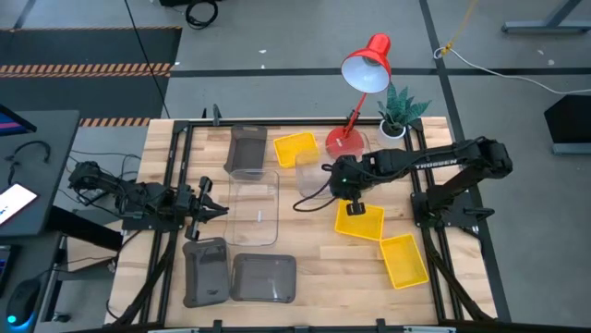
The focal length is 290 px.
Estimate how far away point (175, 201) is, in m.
0.829
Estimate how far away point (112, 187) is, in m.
0.851
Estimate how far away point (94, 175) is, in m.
0.857
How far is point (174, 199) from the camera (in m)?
0.833
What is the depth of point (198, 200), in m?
0.844
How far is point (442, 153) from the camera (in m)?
0.675
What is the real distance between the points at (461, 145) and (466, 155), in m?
0.028
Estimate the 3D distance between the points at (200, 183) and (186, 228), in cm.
12.9
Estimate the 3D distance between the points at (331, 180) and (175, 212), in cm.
44.8
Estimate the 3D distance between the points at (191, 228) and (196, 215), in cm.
4.2
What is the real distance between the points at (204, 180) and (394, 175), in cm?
51.9
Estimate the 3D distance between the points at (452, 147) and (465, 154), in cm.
3.2
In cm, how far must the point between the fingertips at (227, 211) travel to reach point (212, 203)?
4.8
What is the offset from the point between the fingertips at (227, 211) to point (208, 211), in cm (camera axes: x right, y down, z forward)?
-5.2, -0.2, -1.1
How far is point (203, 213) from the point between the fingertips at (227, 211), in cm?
6.5
